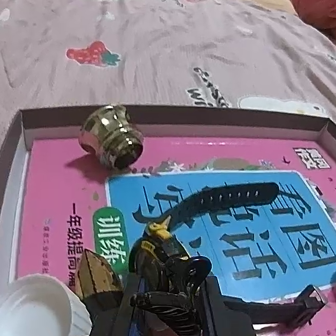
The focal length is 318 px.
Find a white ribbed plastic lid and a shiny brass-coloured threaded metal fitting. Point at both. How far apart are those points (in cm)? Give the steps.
White ribbed plastic lid: pixel (33, 322), depth ≈ 12.1 cm
Shiny brass-coloured threaded metal fitting: pixel (110, 137), depth ≈ 20.7 cm
Difference in the image plane ≈ 9.7 cm
Depth difference = 20.7 - 12.1 = 8.6 cm
Distance = sqrt(difference in the image plane^2 + depth difference^2) = sqrt(9.7^2 + 8.6^2) = 13.0 cm
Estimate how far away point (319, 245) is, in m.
0.212
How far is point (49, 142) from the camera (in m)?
0.239
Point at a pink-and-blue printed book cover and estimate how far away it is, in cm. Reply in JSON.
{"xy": [233, 160], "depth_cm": 26.5}
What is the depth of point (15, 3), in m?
0.469
